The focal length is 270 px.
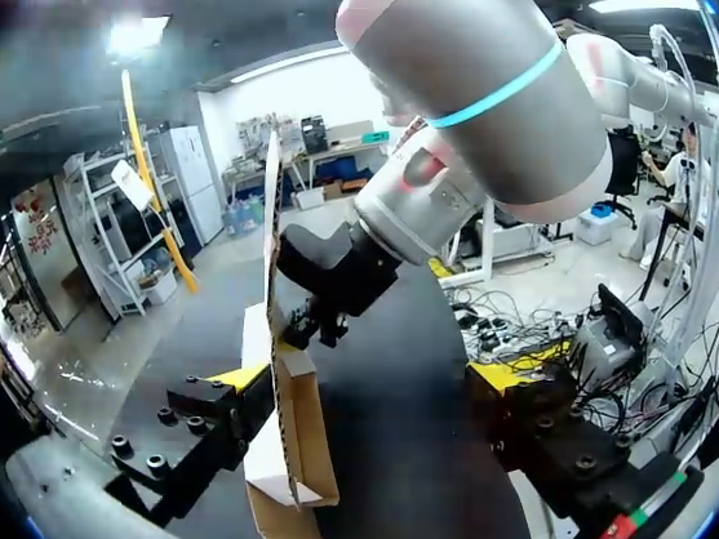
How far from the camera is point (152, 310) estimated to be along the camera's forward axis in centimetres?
233.5

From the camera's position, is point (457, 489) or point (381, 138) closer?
point (457, 489)

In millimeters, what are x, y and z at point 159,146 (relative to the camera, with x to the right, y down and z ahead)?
(-3038, -1840, 2975)

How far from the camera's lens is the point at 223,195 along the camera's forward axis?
4243 millimetres

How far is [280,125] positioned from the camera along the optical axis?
4.270 m

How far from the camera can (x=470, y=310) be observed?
58.67 inches

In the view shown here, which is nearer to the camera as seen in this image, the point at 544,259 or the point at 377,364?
the point at 377,364

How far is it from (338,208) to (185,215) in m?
2.339

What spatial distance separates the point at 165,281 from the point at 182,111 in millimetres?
3299

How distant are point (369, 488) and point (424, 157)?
0.338 metres

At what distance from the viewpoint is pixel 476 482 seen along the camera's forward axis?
0.204 metres

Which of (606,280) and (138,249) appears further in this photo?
(138,249)

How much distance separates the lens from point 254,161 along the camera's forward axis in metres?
4.209

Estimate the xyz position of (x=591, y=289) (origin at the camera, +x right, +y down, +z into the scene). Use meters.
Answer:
(1.557, 0.137, 1.338)

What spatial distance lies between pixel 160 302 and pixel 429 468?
10.316 ft

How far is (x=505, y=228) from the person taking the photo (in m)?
1.618

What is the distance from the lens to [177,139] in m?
3.088
